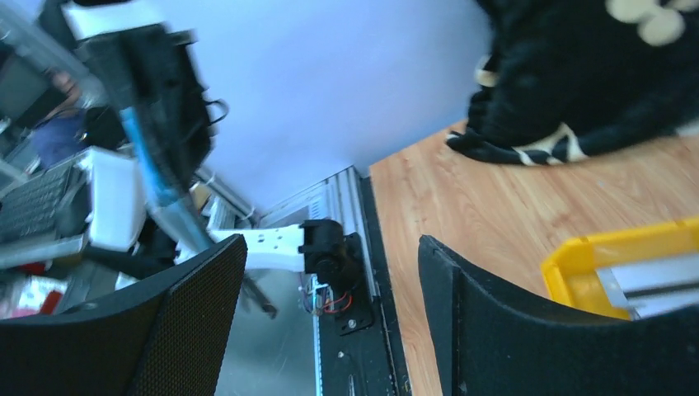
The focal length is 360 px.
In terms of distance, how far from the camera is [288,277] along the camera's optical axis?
746 mm

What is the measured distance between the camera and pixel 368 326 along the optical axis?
576 mm

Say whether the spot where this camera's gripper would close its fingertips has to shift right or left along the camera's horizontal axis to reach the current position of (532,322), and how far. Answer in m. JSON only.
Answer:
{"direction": "right", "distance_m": 0.037}

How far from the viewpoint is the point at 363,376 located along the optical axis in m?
0.53

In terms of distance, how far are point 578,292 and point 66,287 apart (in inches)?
154.19

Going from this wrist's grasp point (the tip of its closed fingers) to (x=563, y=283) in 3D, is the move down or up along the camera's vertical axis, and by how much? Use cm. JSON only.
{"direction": "down", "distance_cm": 8.7}

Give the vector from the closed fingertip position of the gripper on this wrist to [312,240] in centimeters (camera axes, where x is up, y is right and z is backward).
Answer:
(-5.0, -4.6, -40.7)

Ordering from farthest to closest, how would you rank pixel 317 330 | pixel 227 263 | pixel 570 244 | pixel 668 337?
pixel 317 330 → pixel 570 244 → pixel 227 263 → pixel 668 337

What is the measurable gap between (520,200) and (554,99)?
0.530 feet

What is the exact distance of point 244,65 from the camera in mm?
682

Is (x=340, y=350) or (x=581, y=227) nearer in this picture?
(x=581, y=227)

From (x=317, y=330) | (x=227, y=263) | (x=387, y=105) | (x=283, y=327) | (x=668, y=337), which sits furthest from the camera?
(x=387, y=105)

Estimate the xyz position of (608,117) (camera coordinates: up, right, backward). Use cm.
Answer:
(11.3, 37.7, -50.4)

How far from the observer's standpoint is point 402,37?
0.67m

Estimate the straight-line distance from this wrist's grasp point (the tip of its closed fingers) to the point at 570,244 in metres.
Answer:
0.39

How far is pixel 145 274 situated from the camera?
1.684ft

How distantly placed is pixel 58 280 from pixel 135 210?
12.418 ft

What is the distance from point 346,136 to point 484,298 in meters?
0.75

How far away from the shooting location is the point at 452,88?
748 mm

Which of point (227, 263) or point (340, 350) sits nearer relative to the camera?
point (227, 263)

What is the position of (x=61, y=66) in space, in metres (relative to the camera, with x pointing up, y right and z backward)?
(0.228, -0.503, -0.619)

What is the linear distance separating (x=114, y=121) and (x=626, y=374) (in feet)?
1.40

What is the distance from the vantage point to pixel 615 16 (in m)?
0.43

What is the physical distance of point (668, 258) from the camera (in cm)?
40.7

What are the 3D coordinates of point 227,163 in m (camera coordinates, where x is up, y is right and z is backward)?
(0.076, -0.278, -0.832)

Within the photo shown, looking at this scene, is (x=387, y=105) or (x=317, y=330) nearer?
(x=317, y=330)

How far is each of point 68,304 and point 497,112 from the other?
147.76 inches
